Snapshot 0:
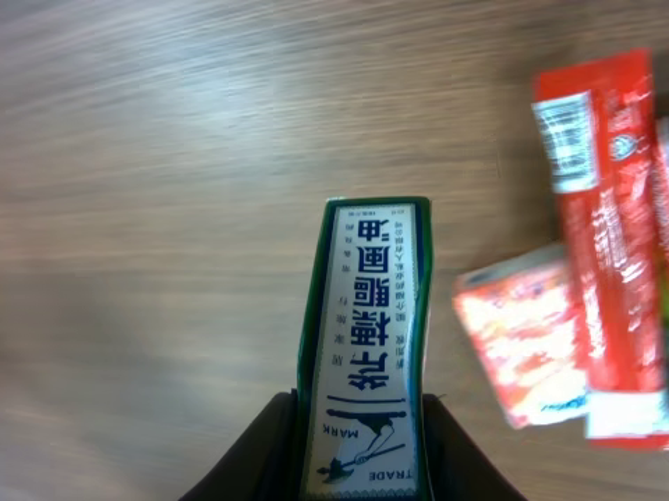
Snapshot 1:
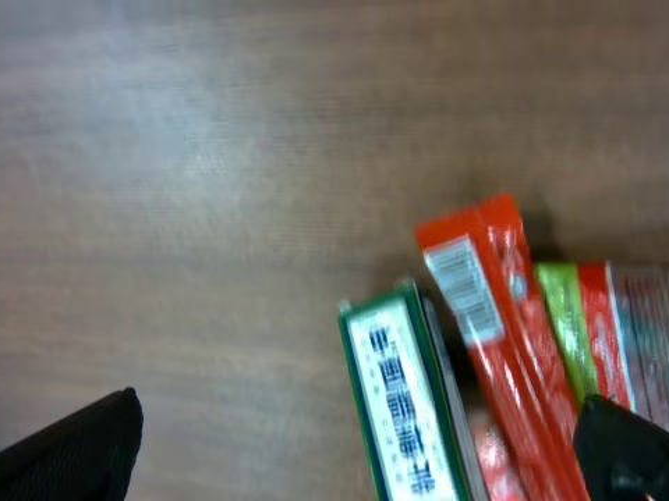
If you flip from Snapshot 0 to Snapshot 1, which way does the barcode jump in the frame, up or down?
down
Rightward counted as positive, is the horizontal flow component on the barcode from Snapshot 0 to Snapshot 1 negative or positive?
negative
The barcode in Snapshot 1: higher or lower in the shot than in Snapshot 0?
lower
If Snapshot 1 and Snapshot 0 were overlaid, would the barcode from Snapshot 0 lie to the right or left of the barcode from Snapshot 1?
right
